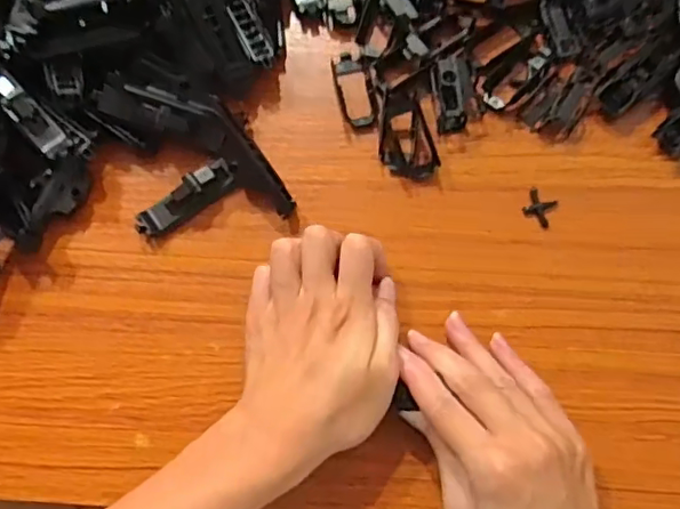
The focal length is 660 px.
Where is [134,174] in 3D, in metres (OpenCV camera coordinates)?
(-0.125, -0.049, 0.403)

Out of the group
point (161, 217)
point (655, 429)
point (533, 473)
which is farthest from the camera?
point (161, 217)

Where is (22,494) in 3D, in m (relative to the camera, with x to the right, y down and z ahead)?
(-0.171, 0.129, 0.356)

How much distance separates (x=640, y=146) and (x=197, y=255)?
0.273 m

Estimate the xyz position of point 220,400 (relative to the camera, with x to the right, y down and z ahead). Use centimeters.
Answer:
(-6.5, 7.9, 36.0)

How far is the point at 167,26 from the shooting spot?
0.386 m

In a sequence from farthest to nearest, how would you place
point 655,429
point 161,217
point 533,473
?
point 161,217
point 655,429
point 533,473

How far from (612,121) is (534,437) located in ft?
0.686

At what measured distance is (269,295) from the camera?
35.4cm

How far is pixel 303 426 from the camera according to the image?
1.017 feet

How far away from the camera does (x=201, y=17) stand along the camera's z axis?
1.280 ft

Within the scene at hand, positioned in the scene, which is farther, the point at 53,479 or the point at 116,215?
the point at 116,215

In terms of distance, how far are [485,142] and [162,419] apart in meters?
0.246

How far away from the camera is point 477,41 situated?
411 millimetres

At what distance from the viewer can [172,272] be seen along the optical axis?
38.6 cm

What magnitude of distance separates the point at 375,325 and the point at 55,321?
18.3 cm

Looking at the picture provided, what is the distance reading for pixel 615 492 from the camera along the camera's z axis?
34.1 centimetres

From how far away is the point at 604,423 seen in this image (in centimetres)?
35.3

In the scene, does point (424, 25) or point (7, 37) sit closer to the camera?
point (7, 37)

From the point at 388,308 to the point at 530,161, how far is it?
5.11 inches

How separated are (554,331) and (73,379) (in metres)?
0.268

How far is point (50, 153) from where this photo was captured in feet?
1.208

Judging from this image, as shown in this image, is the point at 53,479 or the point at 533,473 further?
the point at 53,479
